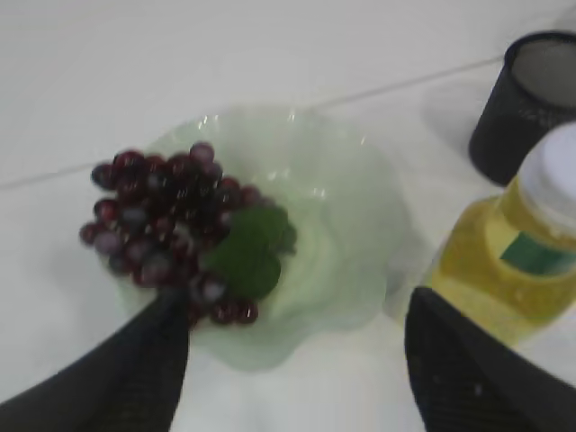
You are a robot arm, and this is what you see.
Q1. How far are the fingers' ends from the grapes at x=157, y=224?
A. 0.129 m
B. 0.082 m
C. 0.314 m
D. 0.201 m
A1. D

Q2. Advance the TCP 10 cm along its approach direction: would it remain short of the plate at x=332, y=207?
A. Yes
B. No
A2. A

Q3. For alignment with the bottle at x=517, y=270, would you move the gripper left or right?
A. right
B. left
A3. A

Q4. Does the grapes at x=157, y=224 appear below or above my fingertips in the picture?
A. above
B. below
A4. A

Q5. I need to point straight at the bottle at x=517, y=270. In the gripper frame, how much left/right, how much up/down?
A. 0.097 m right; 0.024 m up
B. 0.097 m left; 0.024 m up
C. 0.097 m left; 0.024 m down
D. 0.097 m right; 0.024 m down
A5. D

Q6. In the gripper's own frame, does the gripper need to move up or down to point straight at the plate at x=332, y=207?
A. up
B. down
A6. B

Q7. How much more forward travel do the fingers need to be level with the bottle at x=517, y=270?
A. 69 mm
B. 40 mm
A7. A

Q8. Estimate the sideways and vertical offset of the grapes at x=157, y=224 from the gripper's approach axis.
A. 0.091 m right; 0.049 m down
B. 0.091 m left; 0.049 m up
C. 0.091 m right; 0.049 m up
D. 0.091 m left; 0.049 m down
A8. D

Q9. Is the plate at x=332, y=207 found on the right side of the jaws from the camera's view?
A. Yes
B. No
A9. A

